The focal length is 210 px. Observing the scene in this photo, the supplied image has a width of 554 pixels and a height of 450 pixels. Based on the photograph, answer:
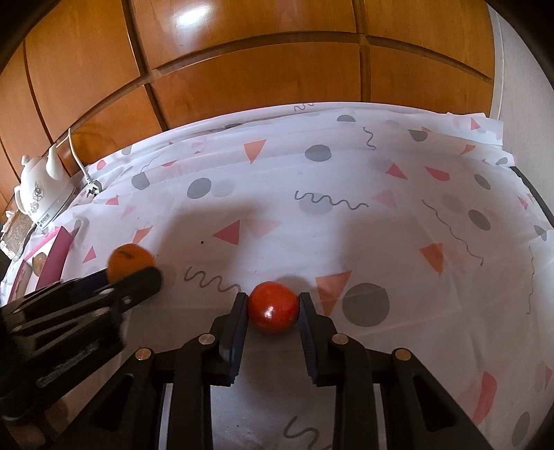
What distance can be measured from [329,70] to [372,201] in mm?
264

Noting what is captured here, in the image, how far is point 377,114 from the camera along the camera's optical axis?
0.27m

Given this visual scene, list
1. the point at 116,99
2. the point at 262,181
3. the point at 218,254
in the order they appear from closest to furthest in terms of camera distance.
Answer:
the point at 218,254
the point at 262,181
the point at 116,99

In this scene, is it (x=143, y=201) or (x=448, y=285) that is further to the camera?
(x=143, y=201)

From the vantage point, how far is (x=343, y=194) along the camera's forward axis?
18.4 cm

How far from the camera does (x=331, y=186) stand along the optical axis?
0.633 feet

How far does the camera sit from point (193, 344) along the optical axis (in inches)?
2.84

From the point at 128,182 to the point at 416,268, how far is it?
0.34 metres

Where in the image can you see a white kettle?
(39, 194)

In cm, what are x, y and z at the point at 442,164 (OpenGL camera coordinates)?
(21.6, 9.8, -19.3)

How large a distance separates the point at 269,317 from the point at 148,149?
385mm

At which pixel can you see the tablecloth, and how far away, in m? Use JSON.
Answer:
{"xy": [346, 225], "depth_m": 0.162}

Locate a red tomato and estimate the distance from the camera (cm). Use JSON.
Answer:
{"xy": [273, 306], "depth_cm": 10.5}

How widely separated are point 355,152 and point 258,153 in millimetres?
110

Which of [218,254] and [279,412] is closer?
[279,412]

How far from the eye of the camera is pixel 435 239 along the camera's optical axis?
135mm

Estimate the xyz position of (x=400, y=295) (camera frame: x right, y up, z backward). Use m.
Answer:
(0.082, -0.034, -0.115)

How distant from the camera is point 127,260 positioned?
12.1 cm

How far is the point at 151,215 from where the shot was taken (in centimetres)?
21.1

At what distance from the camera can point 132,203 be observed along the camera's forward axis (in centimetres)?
23.2
